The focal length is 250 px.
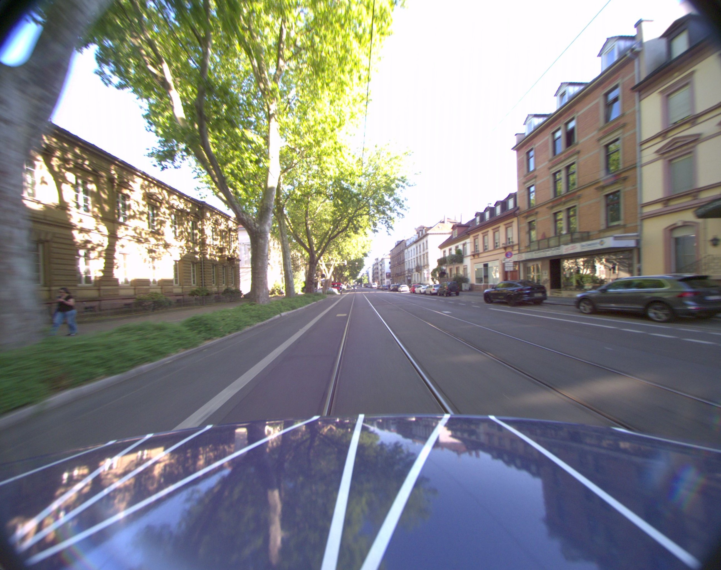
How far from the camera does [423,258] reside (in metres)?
58.9

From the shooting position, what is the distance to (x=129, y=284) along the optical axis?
18.1 m

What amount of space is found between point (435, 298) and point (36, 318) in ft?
88.8

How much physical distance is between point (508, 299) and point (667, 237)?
8113mm

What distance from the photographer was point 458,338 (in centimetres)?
743

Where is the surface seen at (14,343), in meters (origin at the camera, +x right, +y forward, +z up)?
(-5.07, 3.69, -0.81)

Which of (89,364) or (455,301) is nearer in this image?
(89,364)

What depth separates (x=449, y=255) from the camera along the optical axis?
43.3m

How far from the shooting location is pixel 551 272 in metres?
21.5

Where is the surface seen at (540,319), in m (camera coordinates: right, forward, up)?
(7.91, 11.21, -1.40)

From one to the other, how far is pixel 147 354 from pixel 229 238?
96.5ft

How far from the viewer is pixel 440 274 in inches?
1738

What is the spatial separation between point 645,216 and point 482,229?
17922mm

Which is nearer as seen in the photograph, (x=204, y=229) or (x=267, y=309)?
(x=267, y=309)

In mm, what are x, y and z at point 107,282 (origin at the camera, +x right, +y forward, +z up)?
(-16219, 16128, 336)

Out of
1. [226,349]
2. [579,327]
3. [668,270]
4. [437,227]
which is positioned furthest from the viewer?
[437,227]

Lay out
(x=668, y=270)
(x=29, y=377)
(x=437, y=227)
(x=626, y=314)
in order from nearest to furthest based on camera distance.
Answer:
1. (x=29, y=377)
2. (x=626, y=314)
3. (x=668, y=270)
4. (x=437, y=227)

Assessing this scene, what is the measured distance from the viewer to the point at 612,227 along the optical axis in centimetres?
1659

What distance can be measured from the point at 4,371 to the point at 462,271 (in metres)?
40.5

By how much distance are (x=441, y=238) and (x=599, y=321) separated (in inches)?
1785

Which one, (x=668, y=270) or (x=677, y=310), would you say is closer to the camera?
(x=677, y=310)

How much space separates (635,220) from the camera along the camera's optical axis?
15.1 meters

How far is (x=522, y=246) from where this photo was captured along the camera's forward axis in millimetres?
24837
